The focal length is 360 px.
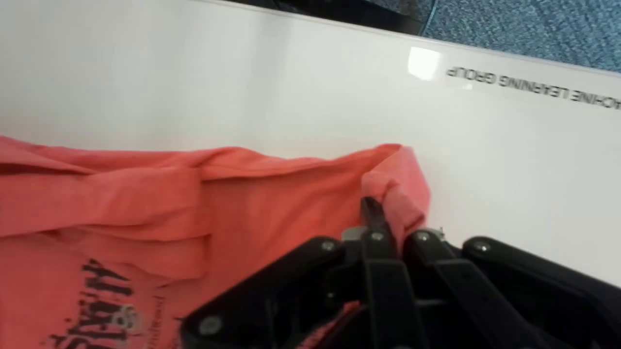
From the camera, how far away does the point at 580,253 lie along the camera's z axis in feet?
0.795

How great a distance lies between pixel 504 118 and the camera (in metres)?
0.228

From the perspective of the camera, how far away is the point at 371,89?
9.09 inches

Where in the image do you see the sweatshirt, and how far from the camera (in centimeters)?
(193, 228), 21.1 centimeters

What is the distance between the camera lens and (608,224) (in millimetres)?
237

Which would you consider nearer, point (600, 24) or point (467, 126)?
point (467, 126)

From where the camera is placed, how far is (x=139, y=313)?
21.8 cm

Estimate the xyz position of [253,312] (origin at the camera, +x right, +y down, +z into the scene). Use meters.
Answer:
(-0.015, 0.035, 0.090)

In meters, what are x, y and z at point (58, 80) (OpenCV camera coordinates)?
(-0.172, -0.064, 0.241)

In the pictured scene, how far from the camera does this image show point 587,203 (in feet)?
0.771

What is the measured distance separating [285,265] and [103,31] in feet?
0.714

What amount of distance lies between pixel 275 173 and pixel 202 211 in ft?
0.164

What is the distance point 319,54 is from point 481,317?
7.39 inches

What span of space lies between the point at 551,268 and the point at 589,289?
0.036 ft

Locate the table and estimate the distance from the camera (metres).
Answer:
[242,87], 0.236 metres

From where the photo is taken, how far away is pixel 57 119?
246 mm

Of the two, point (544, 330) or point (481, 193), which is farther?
point (481, 193)

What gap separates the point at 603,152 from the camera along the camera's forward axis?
22.7 cm
